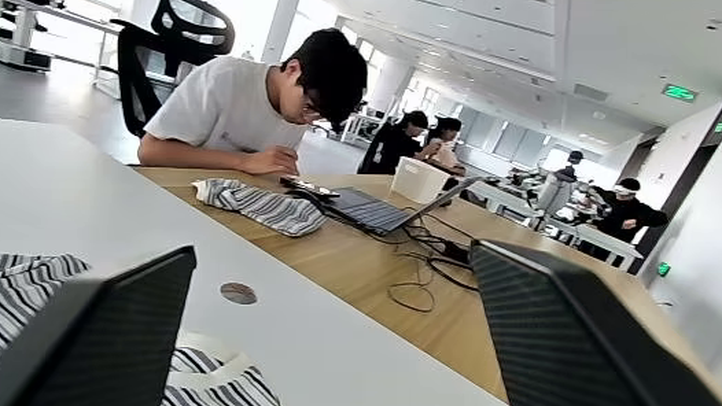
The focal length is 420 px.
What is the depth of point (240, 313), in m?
0.454
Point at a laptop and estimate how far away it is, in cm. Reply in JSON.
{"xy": [372, 214], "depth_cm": 99.4}
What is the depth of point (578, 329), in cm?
6.6
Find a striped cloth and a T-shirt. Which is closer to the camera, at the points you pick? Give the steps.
Striped cloth: at (290, 216), depth ≈ 78.5 cm
T-shirt: at (220, 109), depth ≈ 97.6 cm
Depths: 78.5 < 97.6
Answer: striped cloth
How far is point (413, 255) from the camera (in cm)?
86.7
